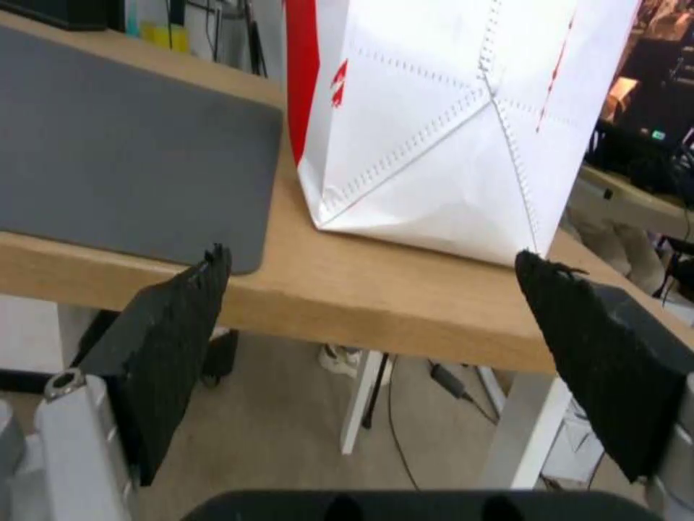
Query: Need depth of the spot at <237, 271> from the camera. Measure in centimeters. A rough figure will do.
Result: It's 19 cm away.
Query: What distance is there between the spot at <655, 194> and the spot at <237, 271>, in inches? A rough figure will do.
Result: 51 in
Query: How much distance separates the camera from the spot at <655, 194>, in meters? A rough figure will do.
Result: 1.04 m.
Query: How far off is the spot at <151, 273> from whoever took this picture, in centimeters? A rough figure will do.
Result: The depth is 18 cm.
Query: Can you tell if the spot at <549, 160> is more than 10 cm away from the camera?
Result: Yes
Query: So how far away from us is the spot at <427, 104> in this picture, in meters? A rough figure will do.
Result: 0.23 m.
